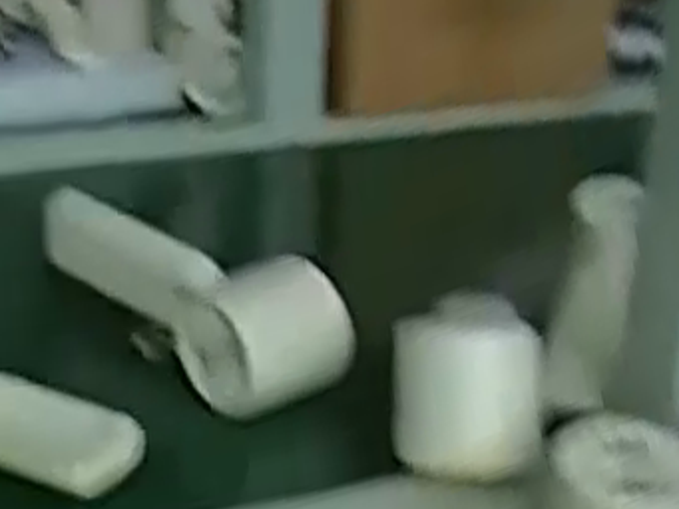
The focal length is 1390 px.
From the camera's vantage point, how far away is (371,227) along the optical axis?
962 millimetres

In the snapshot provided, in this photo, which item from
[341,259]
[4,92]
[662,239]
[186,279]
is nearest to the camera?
[662,239]

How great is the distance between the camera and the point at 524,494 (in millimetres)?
523

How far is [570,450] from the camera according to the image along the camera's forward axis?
0.500 metres

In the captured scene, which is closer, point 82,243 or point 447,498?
point 447,498

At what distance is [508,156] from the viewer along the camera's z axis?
3.140ft

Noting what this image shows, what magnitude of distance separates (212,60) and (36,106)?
0.450 feet

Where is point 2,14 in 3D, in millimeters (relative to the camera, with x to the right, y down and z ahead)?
(-229, -163, 945)

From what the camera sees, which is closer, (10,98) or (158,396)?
(158,396)

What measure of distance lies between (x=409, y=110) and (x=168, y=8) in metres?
0.183

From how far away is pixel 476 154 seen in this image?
0.942 metres

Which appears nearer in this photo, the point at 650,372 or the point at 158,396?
the point at 650,372

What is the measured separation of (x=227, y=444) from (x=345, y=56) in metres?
0.325

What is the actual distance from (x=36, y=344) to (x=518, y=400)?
0.260 metres

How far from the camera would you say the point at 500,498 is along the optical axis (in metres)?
0.525

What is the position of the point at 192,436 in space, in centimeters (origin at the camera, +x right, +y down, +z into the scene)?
(-7.3, 9.0, 68.6)

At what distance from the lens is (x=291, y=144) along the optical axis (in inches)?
36.09

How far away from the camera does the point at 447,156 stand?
0.943 m

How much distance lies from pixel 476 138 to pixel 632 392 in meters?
0.414

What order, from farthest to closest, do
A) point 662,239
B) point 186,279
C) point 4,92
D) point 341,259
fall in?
point 341,259 > point 4,92 > point 186,279 > point 662,239

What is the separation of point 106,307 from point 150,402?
0.168 feet

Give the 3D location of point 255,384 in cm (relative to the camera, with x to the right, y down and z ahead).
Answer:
(-3.5, 5.5, 58.4)

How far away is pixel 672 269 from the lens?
51.7 cm
